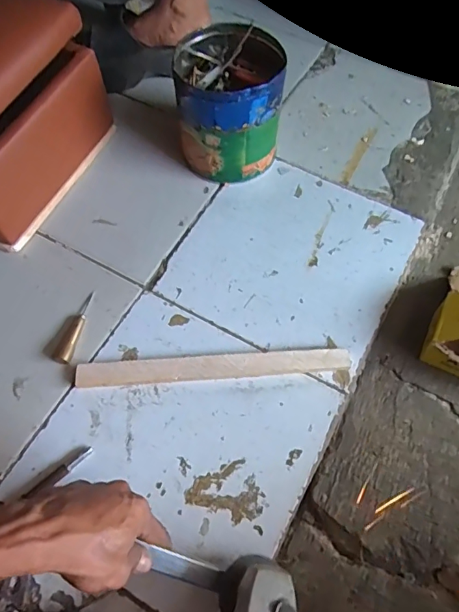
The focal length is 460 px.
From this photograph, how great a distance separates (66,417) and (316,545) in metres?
0.313

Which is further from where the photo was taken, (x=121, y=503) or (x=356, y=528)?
(x=356, y=528)

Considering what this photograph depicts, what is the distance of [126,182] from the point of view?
691 mm

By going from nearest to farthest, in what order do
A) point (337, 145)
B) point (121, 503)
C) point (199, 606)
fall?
point (121, 503)
point (199, 606)
point (337, 145)

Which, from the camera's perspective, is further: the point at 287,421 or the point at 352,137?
the point at 352,137

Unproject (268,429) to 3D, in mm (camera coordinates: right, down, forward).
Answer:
(45, 143, 531)

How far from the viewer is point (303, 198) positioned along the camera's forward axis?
688 mm

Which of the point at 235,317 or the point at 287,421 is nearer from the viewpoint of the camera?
the point at 287,421

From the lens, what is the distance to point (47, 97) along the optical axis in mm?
592

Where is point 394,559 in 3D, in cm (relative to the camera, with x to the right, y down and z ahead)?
(17.4, 26.7, 48.3)

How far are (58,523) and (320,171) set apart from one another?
23.17 inches

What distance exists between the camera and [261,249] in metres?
0.644

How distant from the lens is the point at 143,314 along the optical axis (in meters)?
0.598

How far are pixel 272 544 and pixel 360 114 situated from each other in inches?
26.01

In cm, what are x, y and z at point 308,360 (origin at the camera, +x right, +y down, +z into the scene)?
(9.6, 6.6, 55.6)

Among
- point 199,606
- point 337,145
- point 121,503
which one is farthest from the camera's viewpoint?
point 337,145

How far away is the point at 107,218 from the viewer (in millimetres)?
659

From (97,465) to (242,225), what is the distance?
0.368 meters

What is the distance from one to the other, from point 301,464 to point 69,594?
0.886 feet

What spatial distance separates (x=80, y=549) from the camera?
13.48 inches

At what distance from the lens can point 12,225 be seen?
2.014 feet

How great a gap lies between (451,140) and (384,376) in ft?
1.407

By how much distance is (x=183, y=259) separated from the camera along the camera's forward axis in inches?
25.03
